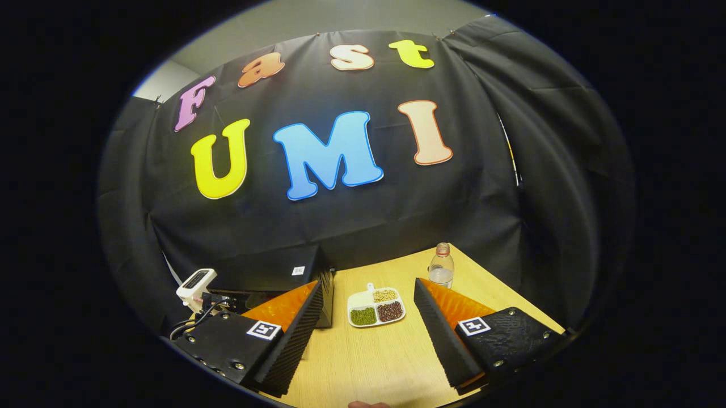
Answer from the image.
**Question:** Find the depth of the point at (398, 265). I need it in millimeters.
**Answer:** About 641 mm.

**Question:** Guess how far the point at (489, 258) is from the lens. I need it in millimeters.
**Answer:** About 683 mm.

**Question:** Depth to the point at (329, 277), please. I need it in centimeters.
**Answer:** About 53.8 cm.

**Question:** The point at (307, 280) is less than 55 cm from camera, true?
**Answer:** Yes.

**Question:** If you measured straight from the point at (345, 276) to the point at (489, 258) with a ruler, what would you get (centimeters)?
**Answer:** About 66.6 cm.

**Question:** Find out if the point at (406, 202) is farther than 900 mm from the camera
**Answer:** No.

